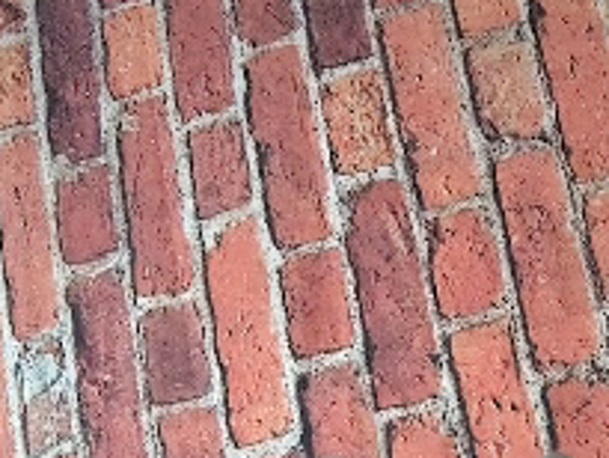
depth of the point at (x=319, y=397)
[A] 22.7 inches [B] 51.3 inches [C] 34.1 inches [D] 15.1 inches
A
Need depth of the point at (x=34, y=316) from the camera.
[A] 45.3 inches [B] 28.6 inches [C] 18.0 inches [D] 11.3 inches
B
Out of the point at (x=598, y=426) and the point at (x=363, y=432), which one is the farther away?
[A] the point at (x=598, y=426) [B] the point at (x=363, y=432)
B
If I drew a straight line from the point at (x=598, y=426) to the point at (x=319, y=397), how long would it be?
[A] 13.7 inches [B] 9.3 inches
B
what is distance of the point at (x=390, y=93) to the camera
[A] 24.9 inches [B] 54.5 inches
A
